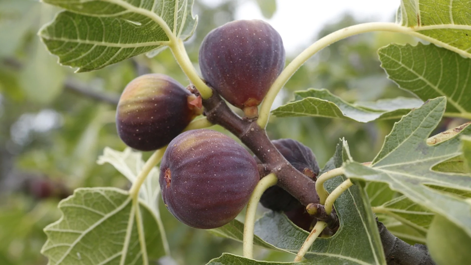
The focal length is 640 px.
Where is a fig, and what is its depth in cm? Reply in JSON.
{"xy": [206, 178], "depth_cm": 27.8}
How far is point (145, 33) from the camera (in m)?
0.292
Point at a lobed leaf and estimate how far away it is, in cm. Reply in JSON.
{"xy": [344, 108], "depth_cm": 35.4}
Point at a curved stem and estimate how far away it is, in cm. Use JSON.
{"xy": [316, 49], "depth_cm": 31.2}
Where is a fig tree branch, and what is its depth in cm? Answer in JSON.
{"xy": [262, 149], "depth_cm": 30.3}
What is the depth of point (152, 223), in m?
0.417
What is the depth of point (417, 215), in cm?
32.6
